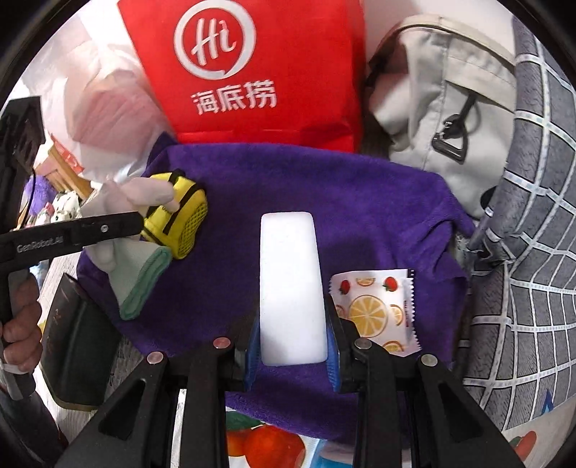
How wide does the white sponge block measure? -> Probably around 29mm.
Which of the glove and the yellow pouch is at the greater distance from the camera? -> It's the yellow pouch.
The fruit-print wipe packet and the white sponge block: which one is nearer to the camera? -> Going with the white sponge block.
Could you work out the distance between the grey backpack @ column 439, row 100 and the white sponge block @ column 289, row 284? -> It comes to 185mm.
